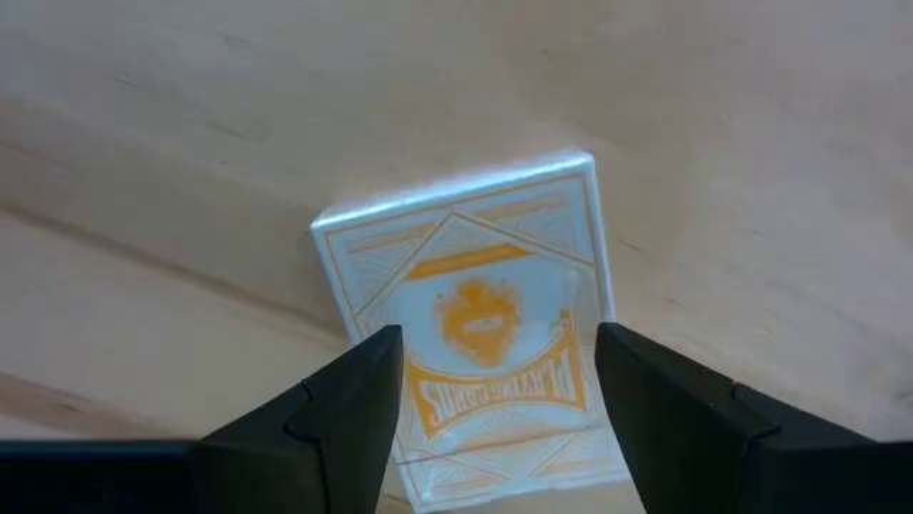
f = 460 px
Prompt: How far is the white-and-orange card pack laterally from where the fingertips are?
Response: Looks like 9 millimetres to the left.

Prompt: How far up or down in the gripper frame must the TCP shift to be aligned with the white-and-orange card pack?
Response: Approximately 18 millimetres up.

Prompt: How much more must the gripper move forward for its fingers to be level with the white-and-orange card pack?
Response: The white-and-orange card pack: 9 millimetres.

